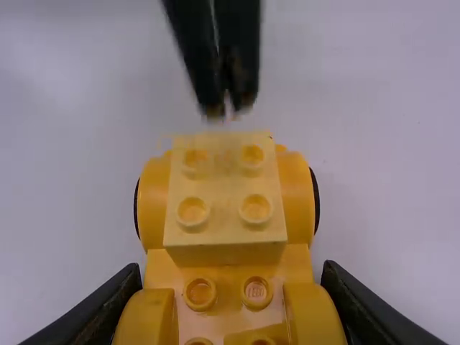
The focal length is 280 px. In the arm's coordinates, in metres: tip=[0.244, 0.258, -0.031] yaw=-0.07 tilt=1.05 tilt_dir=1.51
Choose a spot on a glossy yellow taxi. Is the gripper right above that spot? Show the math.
Glossy yellow taxi: pixel (224, 288)
Where the gripper would land: (232, 279)
Offset right in the image ≈ -0.002 m
Offset up in the image ≈ -0.006 m
Image right, in the arm's axes = (cos(yaw), sin(yaw)) = (cos(-0.07), sin(-0.07)) = (0.998, -0.070)
Image up, in the arm's axes = (-sin(yaw), cos(yaw)) = (0.070, 0.998)
Move = offset right · image right + offset up · image up = -0.002 · (0.998, -0.070) + (-0.006) · (0.070, 0.998) = (-0.002, -0.006) m
Goal = tip + move = (0.244, 0.258) + (-0.002, -0.006) = (0.242, 0.252) m
Distance to move = √((-0.002)² + (-0.006)²) = 0.006 m
Lined up (within 0.02 m)? 0.006 < 0.02, so yes
